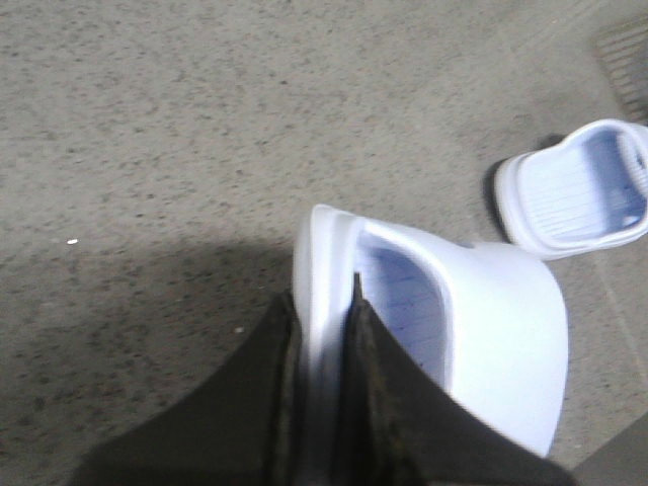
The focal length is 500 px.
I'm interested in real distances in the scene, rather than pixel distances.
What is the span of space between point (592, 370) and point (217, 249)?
29.3 centimetres

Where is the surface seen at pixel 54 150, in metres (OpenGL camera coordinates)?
(-0.119, 0.031, -0.221)

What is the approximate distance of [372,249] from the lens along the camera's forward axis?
0.521 ft

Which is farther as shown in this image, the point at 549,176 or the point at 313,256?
the point at 549,176

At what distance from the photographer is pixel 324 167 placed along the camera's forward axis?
0.299 metres

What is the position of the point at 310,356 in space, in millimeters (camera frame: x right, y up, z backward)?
(-3, -30, -111)

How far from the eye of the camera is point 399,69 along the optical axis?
37.4 cm

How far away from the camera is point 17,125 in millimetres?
216

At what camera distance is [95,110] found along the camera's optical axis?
23.7 centimetres

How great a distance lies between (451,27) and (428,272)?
1.119 ft

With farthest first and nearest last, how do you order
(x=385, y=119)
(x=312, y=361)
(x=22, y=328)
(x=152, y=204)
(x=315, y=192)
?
1. (x=385, y=119)
2. (x=315, y=192)
3. (x=152, y=204)
4. (x=22, y=328)
5. (x=312, y=361)

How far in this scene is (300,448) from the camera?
10.7cm

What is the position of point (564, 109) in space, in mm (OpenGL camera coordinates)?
(234, 108, -489)

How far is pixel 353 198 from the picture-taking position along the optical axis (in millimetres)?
302

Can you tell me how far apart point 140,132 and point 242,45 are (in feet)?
0.306

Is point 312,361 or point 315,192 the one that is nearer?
point 312,361

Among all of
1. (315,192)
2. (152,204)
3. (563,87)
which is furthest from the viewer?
(563,87)

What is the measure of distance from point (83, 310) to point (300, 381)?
134mm

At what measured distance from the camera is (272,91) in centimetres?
30.0

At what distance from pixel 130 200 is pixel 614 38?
0.641 m

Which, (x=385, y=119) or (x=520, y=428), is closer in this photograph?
(x=520, y=428)

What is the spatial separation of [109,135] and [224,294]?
9.3cm

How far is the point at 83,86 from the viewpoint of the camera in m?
0.238
